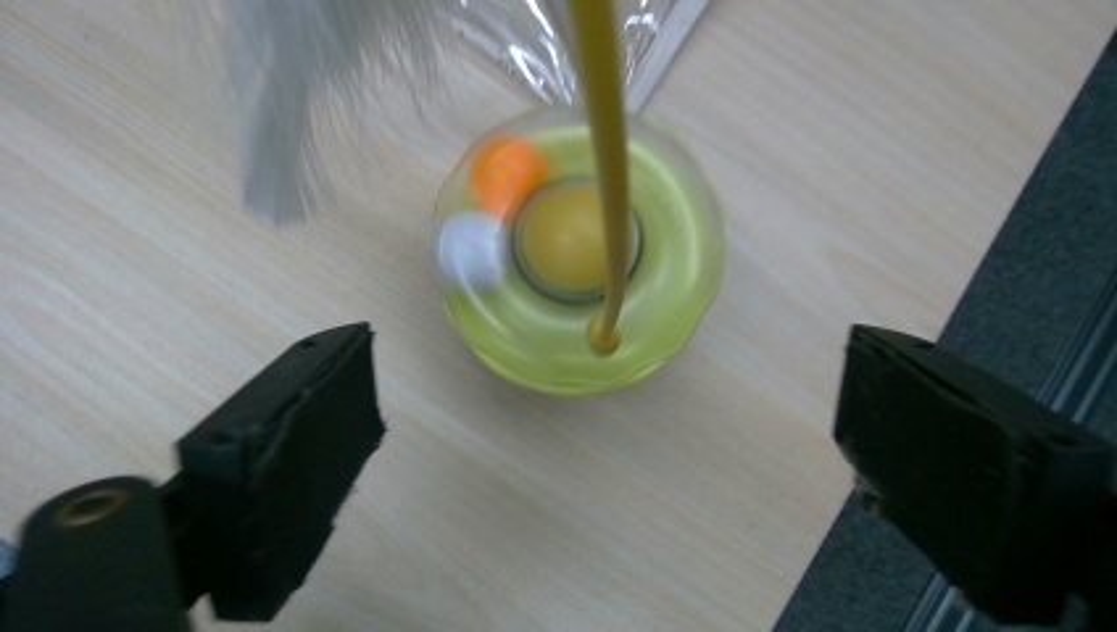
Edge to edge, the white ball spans 21 mm.
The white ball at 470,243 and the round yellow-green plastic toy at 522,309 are 24 mm apart.
